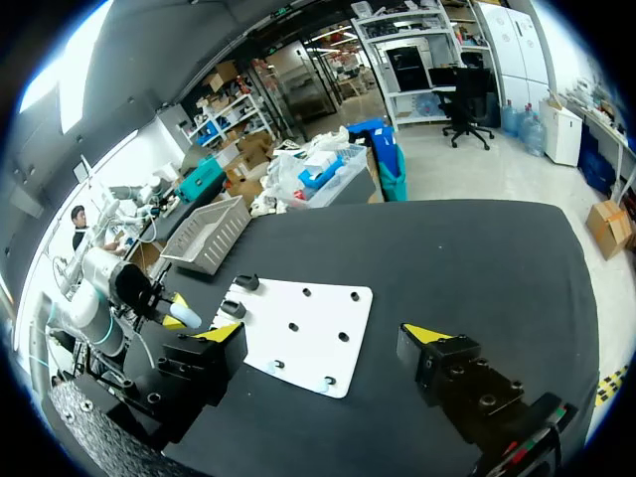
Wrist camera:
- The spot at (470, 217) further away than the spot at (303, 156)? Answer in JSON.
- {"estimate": false}
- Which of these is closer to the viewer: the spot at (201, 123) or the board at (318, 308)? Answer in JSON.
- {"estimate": "board at (318, 308)"}
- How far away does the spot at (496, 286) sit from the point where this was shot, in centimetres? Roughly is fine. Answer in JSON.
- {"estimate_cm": 21}
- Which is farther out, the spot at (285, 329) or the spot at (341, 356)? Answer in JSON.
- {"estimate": "spot at (285, 329)"}
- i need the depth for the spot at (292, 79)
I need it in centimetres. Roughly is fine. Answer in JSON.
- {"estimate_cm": 374}
